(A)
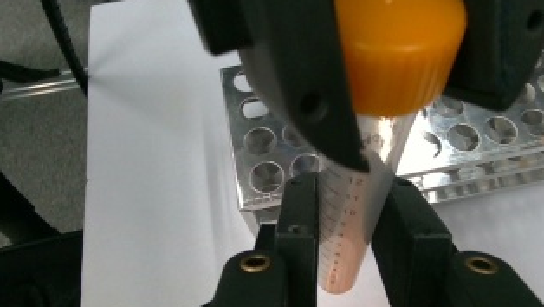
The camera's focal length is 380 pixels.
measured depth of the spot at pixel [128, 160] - 316 mm
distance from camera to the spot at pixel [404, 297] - 73 mm
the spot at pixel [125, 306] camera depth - 259 mm
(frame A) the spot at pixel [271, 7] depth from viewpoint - 39 mm
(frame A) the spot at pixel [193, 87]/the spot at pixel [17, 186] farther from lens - the spot at pixel [17, 186]
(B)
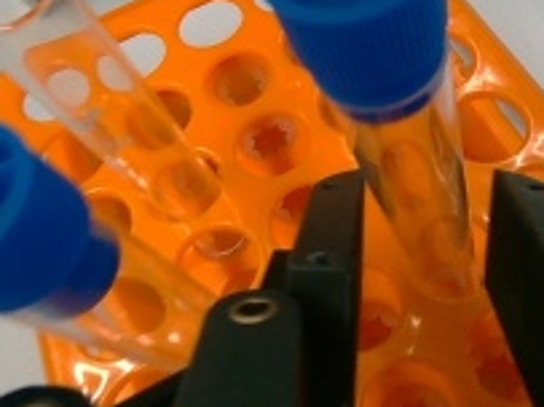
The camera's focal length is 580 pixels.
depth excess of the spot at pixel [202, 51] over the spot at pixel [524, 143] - 33 mm
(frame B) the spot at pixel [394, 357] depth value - 111 mm
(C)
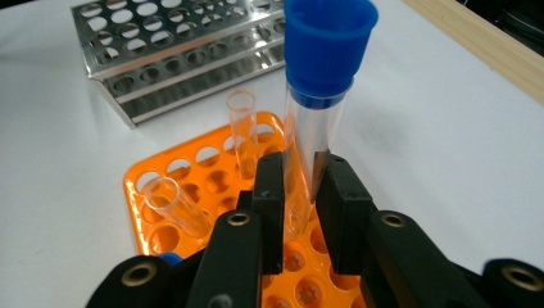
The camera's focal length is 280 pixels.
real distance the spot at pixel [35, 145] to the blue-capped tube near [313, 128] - 320 mm
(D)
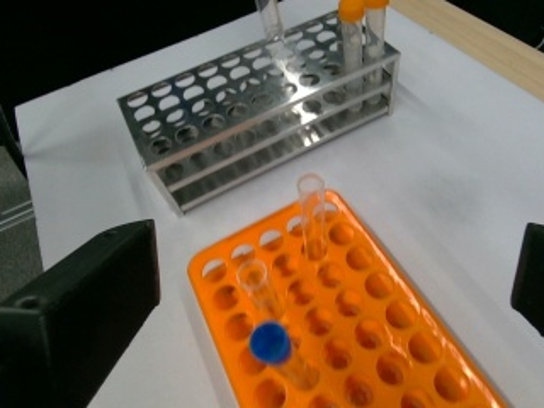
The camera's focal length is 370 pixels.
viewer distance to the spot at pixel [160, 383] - 271 mm
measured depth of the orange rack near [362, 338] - 220 mm
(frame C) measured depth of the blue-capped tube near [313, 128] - 64 mm
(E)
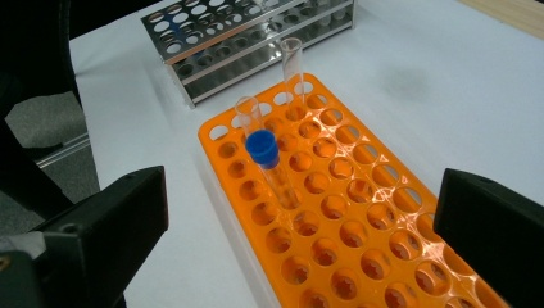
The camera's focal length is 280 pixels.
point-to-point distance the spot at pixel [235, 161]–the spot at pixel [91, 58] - 359 mm
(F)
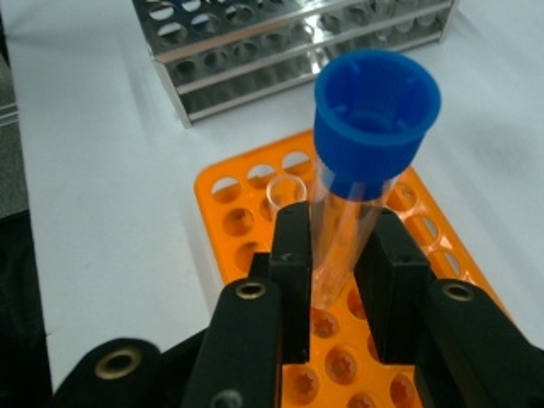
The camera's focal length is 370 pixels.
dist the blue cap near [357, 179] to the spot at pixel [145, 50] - 351 mm
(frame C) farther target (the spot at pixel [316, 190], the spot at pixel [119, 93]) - the spot at pixel [119, 93]
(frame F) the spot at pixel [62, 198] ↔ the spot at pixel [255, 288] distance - 262 mm
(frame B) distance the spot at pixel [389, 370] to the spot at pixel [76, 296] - 66 mm
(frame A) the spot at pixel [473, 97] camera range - 58 mm
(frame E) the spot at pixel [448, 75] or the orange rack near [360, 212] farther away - the spot at pixel [448, 75]
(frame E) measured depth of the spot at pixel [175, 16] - 323 mm
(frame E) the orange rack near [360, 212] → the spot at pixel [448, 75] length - 218 mm
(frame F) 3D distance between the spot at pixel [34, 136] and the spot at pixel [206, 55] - 159 mm
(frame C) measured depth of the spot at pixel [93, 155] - 265 mm
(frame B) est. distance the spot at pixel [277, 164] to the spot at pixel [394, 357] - 53 mm
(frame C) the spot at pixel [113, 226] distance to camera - 231 mm
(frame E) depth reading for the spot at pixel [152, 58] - 410 mm
